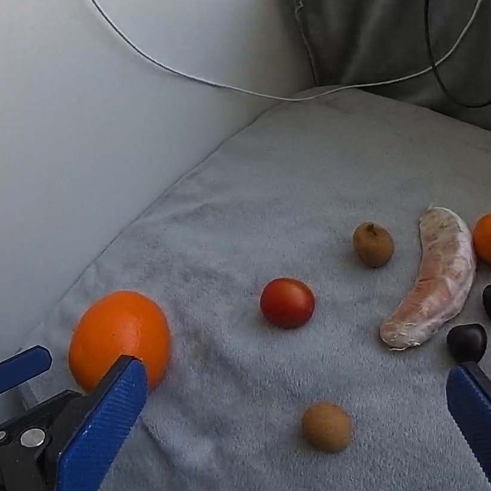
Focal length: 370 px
Which way should a wrist camera swing, left or right, to re-center its view from the peeled citrus segment to the small brown fruit @ 327,426?
left

Would moving the red tomato @ 288,302 a bit to the right, as the camera sees it, bring it sideways closer to the peeled citrus segment?
yes

If someone viewed this photo upside down, would the red tomato @ 288,302 look lower than the small brown fruit @ 327,426 to them?
yes

